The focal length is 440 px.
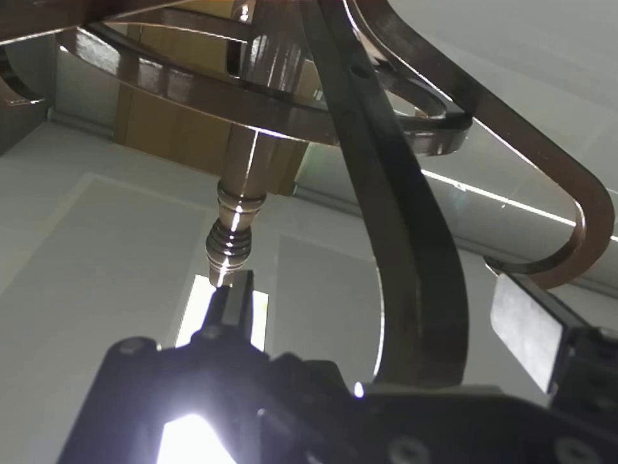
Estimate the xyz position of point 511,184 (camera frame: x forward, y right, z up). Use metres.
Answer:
(2.779, 1.238, 0.291)

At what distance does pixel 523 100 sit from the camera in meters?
2.465

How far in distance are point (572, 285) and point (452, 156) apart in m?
1.352

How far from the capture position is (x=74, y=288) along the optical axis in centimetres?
103.5

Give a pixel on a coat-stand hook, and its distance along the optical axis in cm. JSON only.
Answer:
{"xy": [425, 290], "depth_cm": 12.3}

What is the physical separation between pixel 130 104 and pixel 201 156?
0.463 m

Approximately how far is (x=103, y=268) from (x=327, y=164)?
1731 millimetres

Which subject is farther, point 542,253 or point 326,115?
point 542,253

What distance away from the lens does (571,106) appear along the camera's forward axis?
248.4cm

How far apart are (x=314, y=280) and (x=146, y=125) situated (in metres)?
1.545

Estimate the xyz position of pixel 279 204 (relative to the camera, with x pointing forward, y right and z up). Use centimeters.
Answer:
(259.0, -17.6, 16.2)

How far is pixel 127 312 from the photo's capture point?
103.7 centimetres

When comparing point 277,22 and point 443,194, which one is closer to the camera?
point 277,22

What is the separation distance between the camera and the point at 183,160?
8.264ft

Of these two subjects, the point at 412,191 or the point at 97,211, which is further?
the point at 97,211

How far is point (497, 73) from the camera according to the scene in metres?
2.374

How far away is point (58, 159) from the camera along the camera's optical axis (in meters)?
2.146

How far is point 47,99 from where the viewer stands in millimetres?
2311
